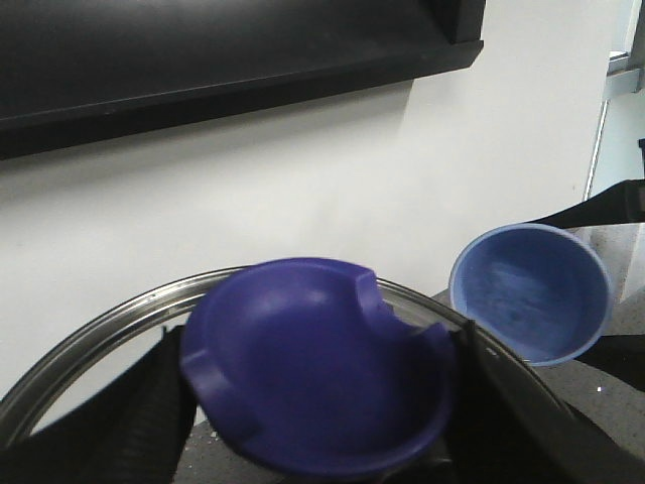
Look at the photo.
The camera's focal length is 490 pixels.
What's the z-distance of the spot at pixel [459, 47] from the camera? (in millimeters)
around 433 mm

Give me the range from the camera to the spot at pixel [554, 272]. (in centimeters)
around 32 cm

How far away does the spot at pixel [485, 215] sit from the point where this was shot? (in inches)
around 25 in

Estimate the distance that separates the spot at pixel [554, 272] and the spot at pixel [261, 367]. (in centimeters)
around 27 cm

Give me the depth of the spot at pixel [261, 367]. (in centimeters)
around 10 cm

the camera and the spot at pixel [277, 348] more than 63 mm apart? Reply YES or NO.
YES

